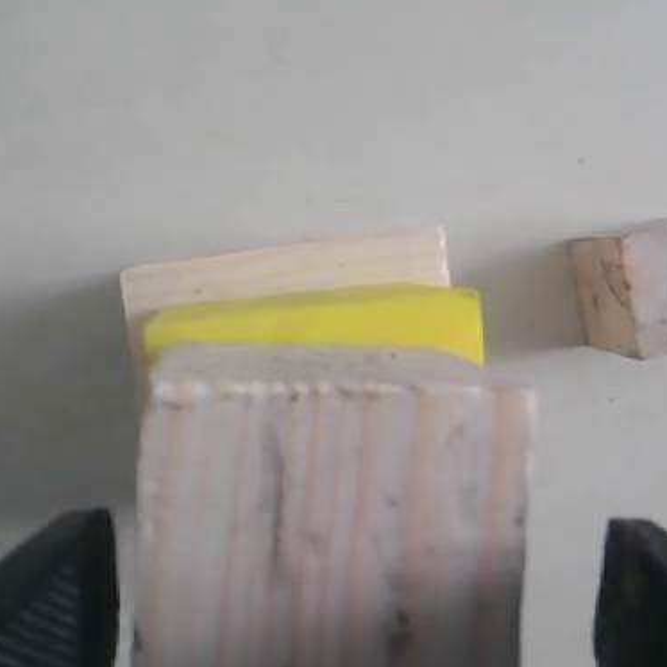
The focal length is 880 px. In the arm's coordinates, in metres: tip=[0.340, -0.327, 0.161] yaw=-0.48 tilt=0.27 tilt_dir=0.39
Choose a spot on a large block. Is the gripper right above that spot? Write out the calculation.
Large block: at (258, 558)
Spot straight below the gripper: (371, 579)
Error right in the image: about -0.016 m
Error up in the image: about 0.009 m
Image right, in the arm's axes = (cos(yaw), sin(yaw)) = (cos(-0.48), sin(-0.48)) = (0.887, -0.462)
Image up, in the arm's axes = (-sin(yaw), cos(yaw)) = (0.462, 0.887)
Move = error right * image right + error up * image up = -0.016 * (0.887, -0.462) + 0.009 * (0.462, 0.887) = (-0.010, 0.015) m
Target = tip + move = (0.340, -0.327) + (-0.010, 0.015) = (0.330, -0.312) m
Length of the move = sqrt((-0.010)^2 + 0.015^2) = 0.018 m
Lined up (within 0.02 m)? 0.018 < 0.02, so yes
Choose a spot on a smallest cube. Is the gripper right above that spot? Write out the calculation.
Smallest cube: at (662, 287)
Spot straight below the gripper: (371, 579)
Error right in the image: about 0.116 m
Error up in the image: about 0.026 m
Image right, in the arm's axes = (cos(yaw), sin(yaw)) = (cos(-0.48), sin(-0.48)) = (0.887, -0.462)
Image up, in the arm's axes = (-sin(yaw), cos(yaw)) = (0.462, 0.887)
Move = error right * image right + error up * image up = 0.116 * (0.887, -0.462) + 0.026 * (0.462, 0.887) = (0.115, -0.031) m
Target = tip + move = (0.340, -0.327) + (0.115, -0.031) = (0.455, -0.358) m
Length of the move = sqrt(0.115^2 + (-0.031)^2) = 0.119 m
Lined up (within 0.02 m)? 0.119 >= 0.02, so no
